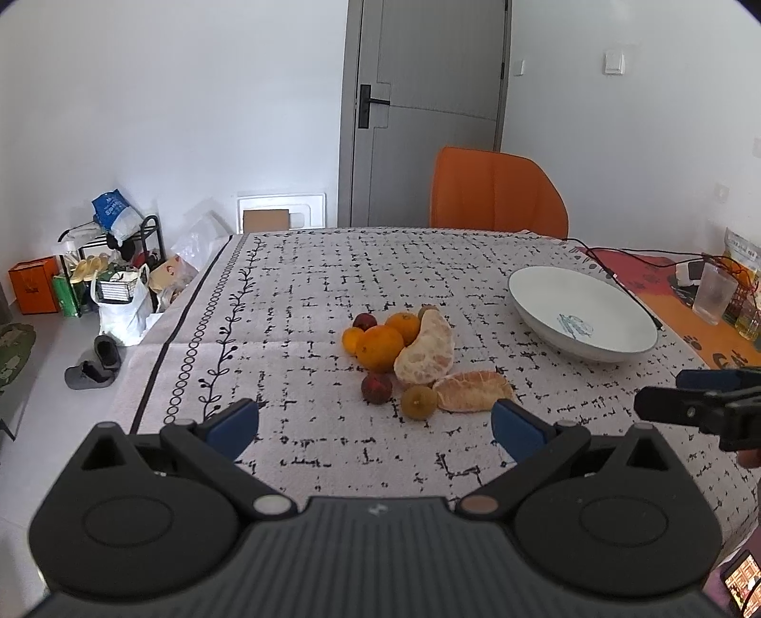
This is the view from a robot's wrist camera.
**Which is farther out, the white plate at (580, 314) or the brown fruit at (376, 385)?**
The white plate

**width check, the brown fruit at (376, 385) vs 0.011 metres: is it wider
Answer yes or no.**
Yes

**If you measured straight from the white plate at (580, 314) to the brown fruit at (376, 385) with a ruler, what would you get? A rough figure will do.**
31 centimetres

